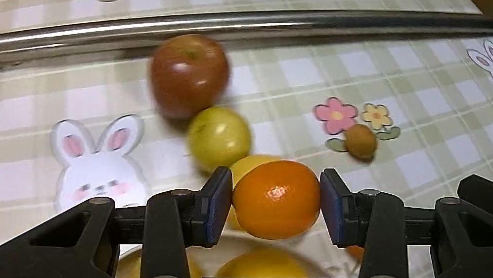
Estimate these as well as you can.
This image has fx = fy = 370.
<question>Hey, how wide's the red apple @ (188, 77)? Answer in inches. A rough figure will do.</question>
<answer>2 in</answer>
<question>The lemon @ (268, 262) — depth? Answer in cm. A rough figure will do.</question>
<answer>18 cm</answer>
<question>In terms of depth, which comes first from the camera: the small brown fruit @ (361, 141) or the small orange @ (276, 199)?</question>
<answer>The small orange</answer>
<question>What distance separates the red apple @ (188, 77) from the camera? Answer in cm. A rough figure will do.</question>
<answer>26 cm</answer>
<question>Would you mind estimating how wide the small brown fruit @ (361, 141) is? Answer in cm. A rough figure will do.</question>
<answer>3 cm</answer>
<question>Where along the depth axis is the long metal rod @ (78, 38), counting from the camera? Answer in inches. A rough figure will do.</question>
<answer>11 in</answer>
